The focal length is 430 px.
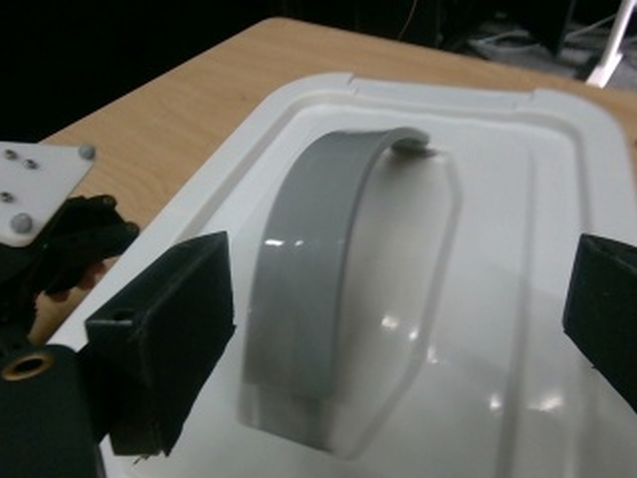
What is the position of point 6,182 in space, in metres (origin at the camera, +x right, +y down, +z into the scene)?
(-0.119, -0.022, 0.175)

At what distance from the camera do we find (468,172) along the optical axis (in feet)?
0.595

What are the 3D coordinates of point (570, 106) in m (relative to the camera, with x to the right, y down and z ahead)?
(0.117, -0.062, 0.191)

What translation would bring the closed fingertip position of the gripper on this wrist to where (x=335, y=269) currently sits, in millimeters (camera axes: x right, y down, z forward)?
(-14, 1, 0)

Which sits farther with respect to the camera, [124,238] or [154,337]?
[124,238]

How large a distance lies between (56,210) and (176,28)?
115.8 centimetres

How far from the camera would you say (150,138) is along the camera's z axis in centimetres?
47.0

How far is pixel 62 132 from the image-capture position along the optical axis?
0.504 metres

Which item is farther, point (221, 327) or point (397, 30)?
point (397, 30)

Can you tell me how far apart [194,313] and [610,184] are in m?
0.157

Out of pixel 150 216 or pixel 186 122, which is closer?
pixel 150 216

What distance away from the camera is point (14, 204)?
0.562ft

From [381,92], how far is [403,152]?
54 millimetres

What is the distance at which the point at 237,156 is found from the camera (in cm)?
20.3

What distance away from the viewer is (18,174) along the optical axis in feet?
0.591

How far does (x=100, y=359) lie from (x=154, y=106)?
0.506 metres

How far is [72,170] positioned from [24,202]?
0.086ft

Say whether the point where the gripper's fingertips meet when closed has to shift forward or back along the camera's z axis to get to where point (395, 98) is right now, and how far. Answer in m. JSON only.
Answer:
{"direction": "forward", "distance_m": 0.104}

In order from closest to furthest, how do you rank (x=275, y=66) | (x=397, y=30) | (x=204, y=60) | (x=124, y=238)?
(x=124, y=238)
(x=275, y=66)
(x=204, y=60)
(x=397, y=30)

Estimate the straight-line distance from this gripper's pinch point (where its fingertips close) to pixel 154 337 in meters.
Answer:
0.062

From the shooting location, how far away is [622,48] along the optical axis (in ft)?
5.658

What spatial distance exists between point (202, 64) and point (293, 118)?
412mm

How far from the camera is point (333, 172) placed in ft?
0.414

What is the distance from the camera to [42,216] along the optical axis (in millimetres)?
173

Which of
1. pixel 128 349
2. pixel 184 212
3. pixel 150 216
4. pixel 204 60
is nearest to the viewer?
pixel 128 349

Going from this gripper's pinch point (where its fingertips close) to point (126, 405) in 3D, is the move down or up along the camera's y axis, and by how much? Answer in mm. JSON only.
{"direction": "down", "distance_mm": 19}

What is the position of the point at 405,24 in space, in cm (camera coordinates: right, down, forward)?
(30.0, -73.7, 146.3)
